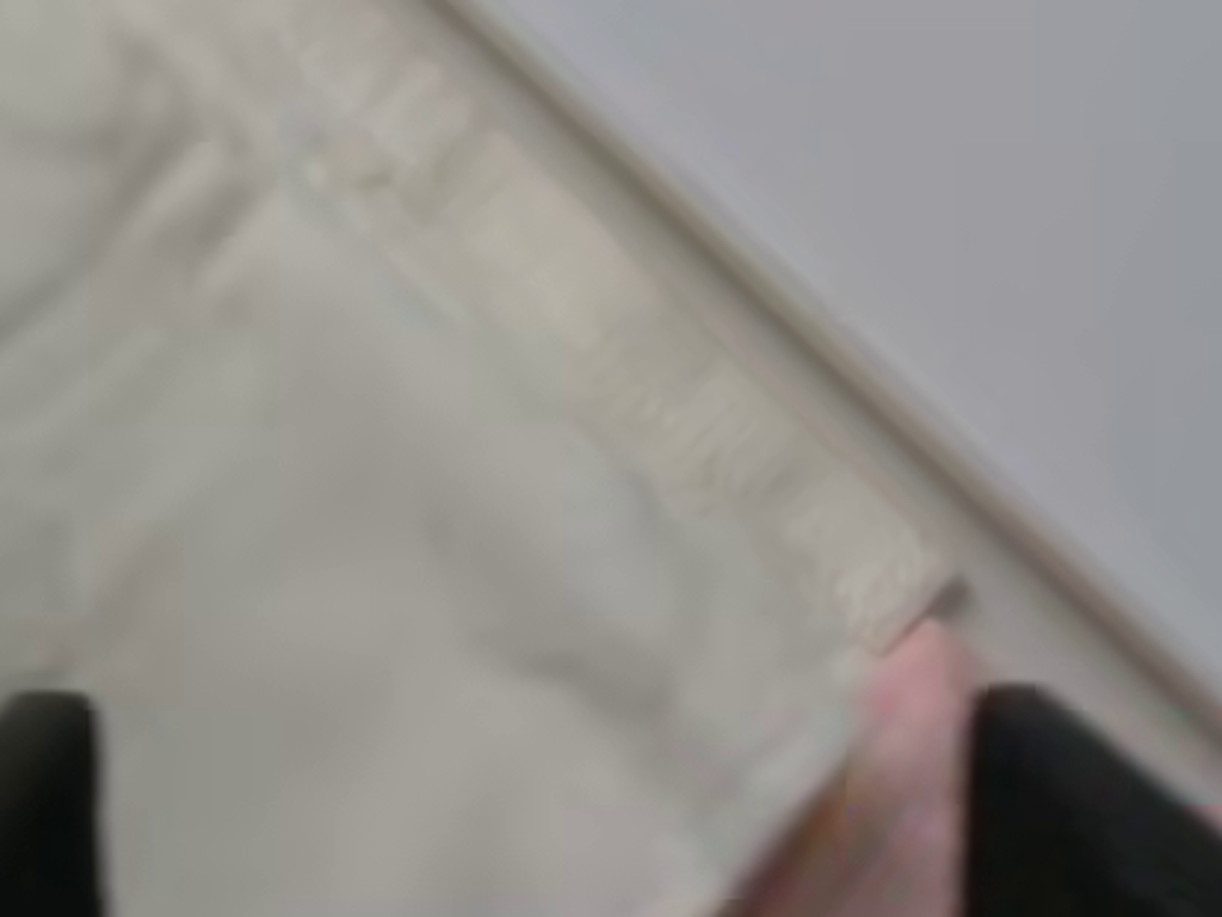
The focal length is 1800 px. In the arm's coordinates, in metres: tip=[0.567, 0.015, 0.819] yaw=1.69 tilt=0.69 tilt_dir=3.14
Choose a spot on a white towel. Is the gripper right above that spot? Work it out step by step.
White towel: pixel (116, 406)
Spot straight below the gripper: (396, 770)
Offset right in the picture: about -0.031 m
Offset up in the picture: about 0.038 m
Picture right, in the arm's axes = (cos(yaw), sin(yaw)) = (cos(1.69), sin(1.69)) = (-0.119, 0.993)
Picture up, in the arm's axes = (-sin(yaw), cos(yaw)) = (-0.993, -0.119)
Move = offset right * picture right + offset up * picture up = -0.031 * (-0.119, 0.993) + 0.038 * (-0.993, -0.119) = (-0.034, -0.035) m
Target = tip + move = (0.567, 0.015) + (-0.034, -0.035) = (0.533, -0.020) m
Length of the move = sqrt((-0.034)^2 + (-0.035)^2) = 0.049 m
Lined up (within 0.02 m)? 0.049 >= 0.02, so no
